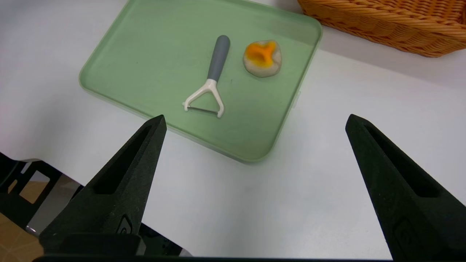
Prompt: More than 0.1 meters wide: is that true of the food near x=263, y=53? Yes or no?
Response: No.

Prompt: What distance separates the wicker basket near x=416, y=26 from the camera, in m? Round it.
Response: Roughly 0.29 meters.

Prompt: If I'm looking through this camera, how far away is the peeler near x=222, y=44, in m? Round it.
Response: Roughly 0.39 meters.

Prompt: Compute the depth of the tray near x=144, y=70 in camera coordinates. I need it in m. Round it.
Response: Roughly 0.43 meters.

